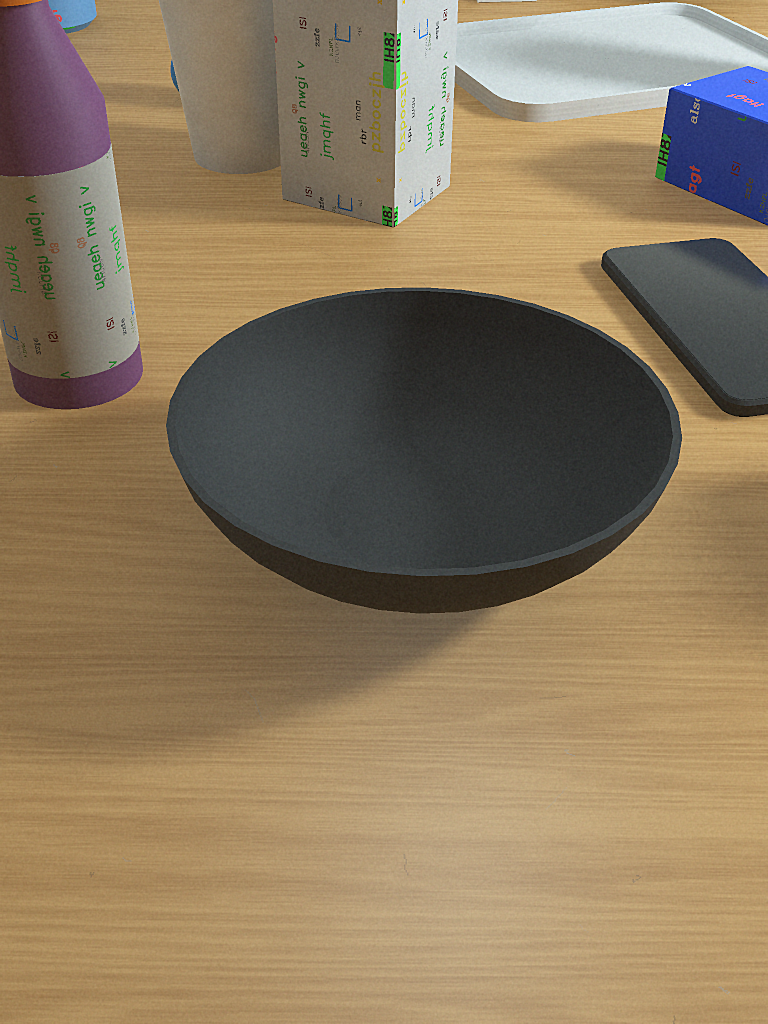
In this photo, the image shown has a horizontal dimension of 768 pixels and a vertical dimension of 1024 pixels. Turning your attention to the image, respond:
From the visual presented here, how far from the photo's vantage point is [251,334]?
0.430m

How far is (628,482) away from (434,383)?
0.099 m

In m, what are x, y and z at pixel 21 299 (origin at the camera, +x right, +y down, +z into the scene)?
(-0.141, -0.082, 0.443)

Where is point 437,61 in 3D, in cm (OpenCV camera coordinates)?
(2.8, -23.5, 59.5)

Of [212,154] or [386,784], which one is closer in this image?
[386,784]

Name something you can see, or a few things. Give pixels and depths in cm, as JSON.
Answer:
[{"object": "phone", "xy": [703, 313], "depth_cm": 52.5}, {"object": "bowl", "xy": [423, 446], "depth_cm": 44.7}]

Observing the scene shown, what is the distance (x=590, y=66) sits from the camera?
0.820m

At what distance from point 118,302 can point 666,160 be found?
1.163 feet

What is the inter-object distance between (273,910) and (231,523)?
0.110 metres

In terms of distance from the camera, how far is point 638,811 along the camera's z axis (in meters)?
0.318

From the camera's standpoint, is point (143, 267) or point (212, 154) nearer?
point (143, 267)

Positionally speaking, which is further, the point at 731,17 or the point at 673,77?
the point at 731,17

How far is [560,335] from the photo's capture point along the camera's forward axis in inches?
17.29

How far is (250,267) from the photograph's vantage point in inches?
22.65

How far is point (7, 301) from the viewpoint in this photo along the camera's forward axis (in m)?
0.448

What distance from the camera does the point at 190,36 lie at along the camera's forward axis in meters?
0.616

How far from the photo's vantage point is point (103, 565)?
397mm

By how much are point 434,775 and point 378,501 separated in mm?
123
